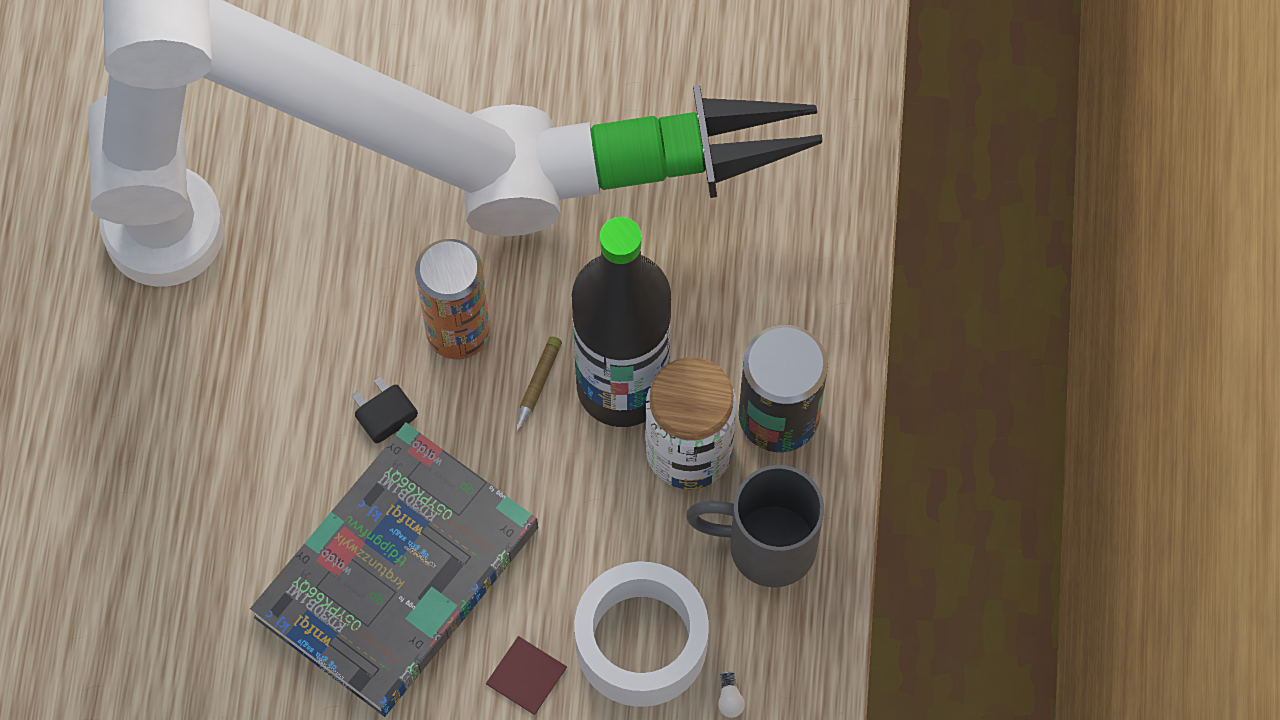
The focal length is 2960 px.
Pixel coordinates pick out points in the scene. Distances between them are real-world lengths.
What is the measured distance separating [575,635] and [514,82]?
1.669ft

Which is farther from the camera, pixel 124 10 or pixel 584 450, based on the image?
pixel 584 450

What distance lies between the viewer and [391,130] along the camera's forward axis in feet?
7.45

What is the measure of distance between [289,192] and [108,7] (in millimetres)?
411

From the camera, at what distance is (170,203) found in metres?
2.33

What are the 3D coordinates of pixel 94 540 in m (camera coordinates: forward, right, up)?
(2.382, -0.438, -0.145)

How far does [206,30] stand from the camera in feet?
6.93

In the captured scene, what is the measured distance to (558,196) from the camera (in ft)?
7.84

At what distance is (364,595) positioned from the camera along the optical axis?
2.34 meters

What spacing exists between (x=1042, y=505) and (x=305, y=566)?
1.17m

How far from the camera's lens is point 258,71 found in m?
2.17

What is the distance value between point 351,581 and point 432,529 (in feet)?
0.25

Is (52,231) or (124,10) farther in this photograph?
(52,231)

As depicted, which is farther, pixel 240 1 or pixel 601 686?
pixel 240 1

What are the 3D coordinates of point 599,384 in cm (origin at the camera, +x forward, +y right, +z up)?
(233.9, -3.2, -1.9)

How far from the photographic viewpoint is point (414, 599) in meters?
2.34

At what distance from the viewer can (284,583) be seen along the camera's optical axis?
2.34m
